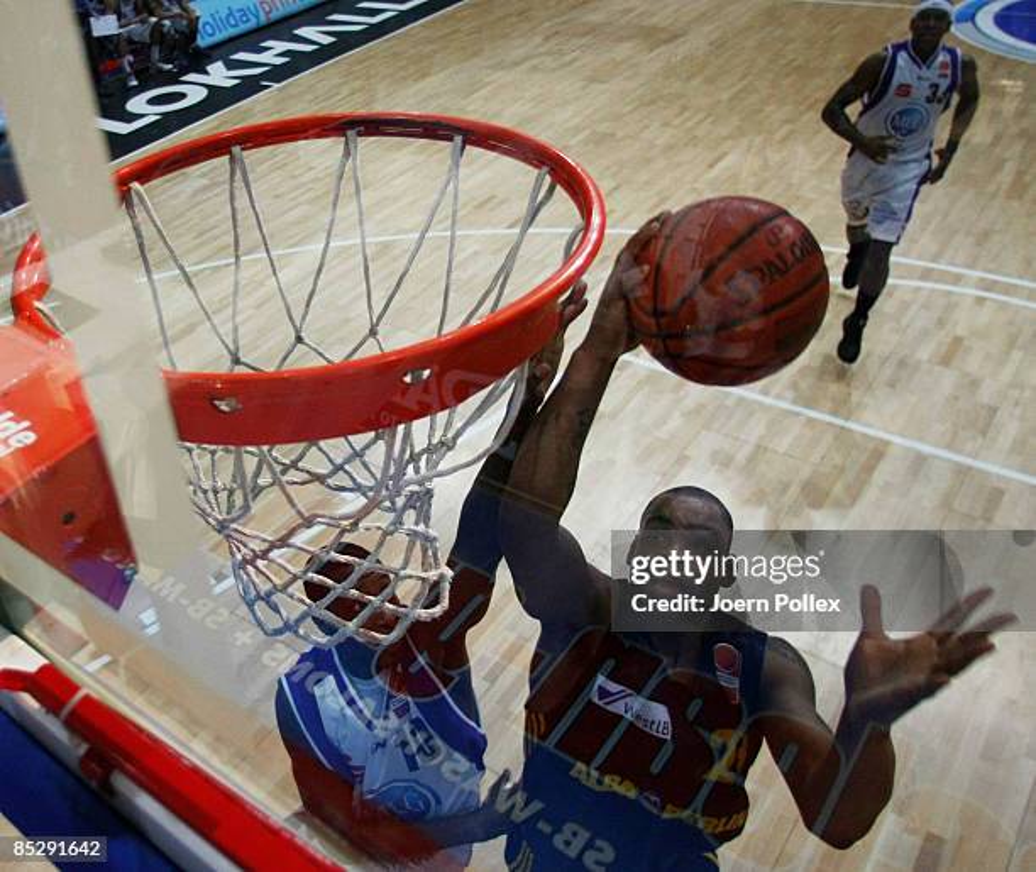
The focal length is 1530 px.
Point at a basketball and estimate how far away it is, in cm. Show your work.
Location: (730, 292)
Opposite edges: (644, 346), (813, 237)
Size in the image = sqrt((813 - 644)^2 + (346 - 237)^2) = 201 px
True size ≈ 26.5 cm
Distance from the camera = focal length * true size / size in the image = 1530 * 26.5 / 201 = 201.7 cm
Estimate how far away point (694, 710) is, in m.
2.104
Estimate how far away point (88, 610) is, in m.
2.380
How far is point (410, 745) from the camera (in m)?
2.381
